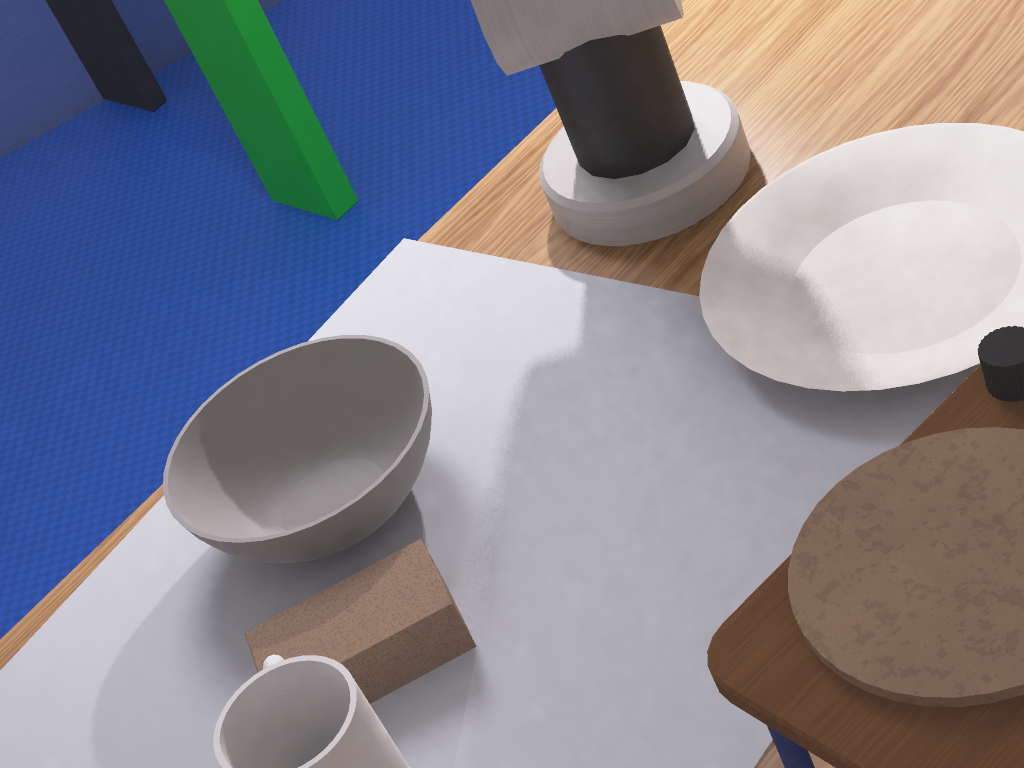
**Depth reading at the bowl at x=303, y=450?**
110.4 cm

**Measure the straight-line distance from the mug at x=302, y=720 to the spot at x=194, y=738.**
12.9 cm

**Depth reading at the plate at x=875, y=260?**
105.9 cm

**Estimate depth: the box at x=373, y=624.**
93.9 cm

